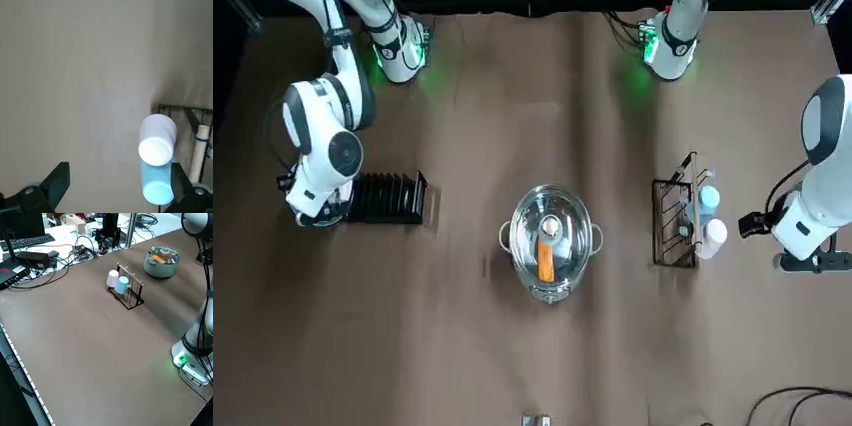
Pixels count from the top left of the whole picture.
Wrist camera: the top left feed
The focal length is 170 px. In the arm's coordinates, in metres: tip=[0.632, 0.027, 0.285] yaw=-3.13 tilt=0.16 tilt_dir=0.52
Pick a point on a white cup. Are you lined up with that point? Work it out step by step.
White cup: at (157, 137)
Where the gripper would land: (144, 106)
Offset right in the image ≈ 0.033 m
Offset up in the image ≈ -0.018 m
Image right, in the arm's axes = (cos(yaw), sin(yaw)) = (cos(-3.13), sin(-3.13)) = (-1.000, -0.012)
Image up, in the arm's axes = (-sin(yaw), cos(yaw)) = (0.012, -1.000)
Move = offset right * image right + offset up * image up = 0.033 * (-1.000, -0.012) + (-0.018) * (0.012, -1.000) = (-0.033, 0.018) m
Goal = tip + move = (0.632, 0.027) + (-0.033, 0.018) = (0.599, 0.045) m
Distance to move = sqrt((-0.033)^2 + 0.018^2) = 0.038 m
Lined up (within 0.02 m)? 0.038 >= 0.02, so no
